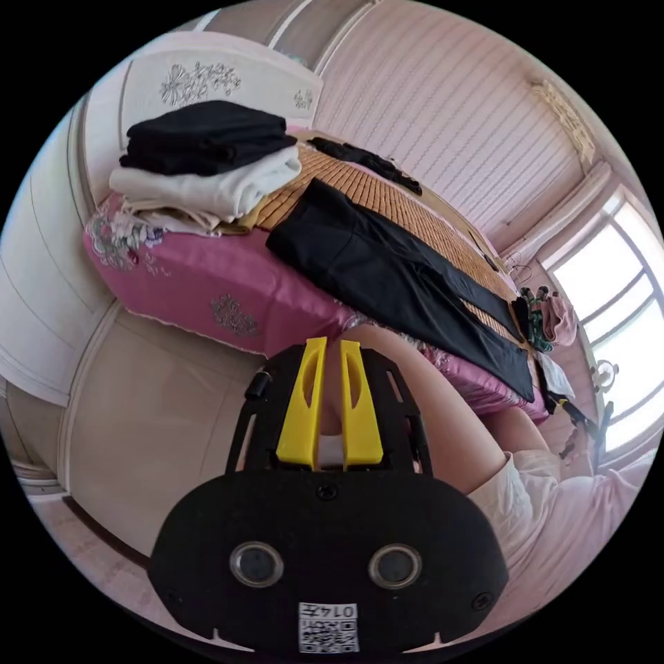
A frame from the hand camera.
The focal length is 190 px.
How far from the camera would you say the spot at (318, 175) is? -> Roughly 0.569 m.
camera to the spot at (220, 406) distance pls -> Estimated at 0.647 m.
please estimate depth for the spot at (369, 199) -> I'd estimate 0.617 m.
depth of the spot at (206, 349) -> It's about 0.708 m away.
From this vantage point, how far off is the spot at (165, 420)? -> Somewhere near 0.528 m.
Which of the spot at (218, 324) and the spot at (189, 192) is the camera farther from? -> The spot at (218, 324).
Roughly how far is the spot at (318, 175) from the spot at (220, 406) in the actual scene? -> Around 0.937 m, point to point.
